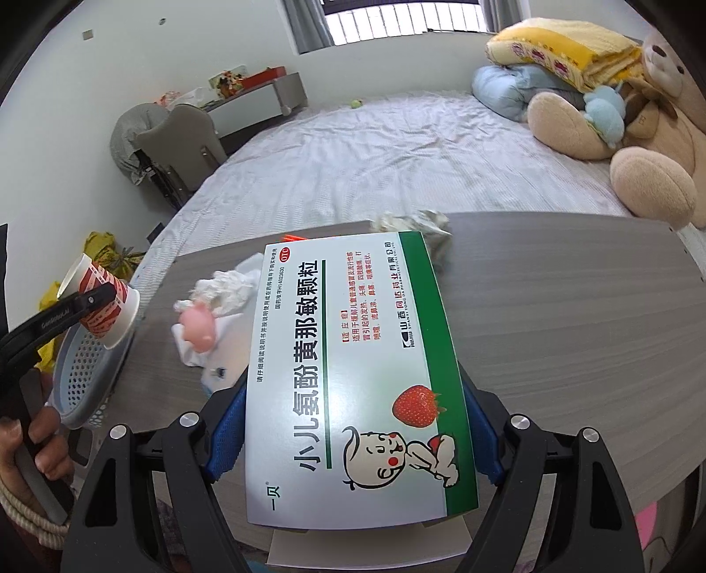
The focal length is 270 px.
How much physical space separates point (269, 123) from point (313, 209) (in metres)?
1.156

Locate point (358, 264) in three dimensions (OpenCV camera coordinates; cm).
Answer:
(0.2, -1.6, 12.1)

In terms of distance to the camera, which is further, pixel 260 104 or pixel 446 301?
pixel 260 104

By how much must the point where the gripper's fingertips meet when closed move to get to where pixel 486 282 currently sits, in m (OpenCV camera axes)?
(0.108, -0.051, 0.077)

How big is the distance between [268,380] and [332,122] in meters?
1.193

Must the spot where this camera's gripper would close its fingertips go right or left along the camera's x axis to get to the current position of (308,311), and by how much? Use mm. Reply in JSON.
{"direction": "left", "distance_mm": 19}

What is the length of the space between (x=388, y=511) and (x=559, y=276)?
23.0cm

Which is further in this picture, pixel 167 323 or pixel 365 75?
pixel 365 75

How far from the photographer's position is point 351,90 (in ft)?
4.188

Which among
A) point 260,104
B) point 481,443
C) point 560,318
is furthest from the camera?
point 260,104

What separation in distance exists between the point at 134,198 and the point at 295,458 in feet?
6.147

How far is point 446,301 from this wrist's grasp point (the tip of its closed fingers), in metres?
0.110

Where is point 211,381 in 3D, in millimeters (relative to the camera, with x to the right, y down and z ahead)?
(-116, 66, 191)

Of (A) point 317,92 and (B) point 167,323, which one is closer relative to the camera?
(B) point 167,323

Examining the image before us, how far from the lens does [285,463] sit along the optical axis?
0.077m

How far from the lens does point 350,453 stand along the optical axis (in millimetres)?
79

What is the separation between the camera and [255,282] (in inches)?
9.96

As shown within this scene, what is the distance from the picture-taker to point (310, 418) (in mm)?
86

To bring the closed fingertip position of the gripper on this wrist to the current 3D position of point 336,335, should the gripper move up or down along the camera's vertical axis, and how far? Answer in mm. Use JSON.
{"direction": "up", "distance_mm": 23}

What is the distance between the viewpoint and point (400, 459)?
0.251ft

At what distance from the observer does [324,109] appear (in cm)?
120.1

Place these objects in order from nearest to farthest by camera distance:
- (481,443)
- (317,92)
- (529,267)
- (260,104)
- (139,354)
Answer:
(481,443), (529,267), (139,354), (260,104), (317,92)

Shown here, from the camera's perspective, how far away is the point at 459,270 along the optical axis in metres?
0.220

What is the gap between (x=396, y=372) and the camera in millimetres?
93

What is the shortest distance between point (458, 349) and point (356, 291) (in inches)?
4.11

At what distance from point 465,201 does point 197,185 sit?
1.359m

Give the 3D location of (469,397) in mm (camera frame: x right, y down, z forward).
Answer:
(42, 35, 88)
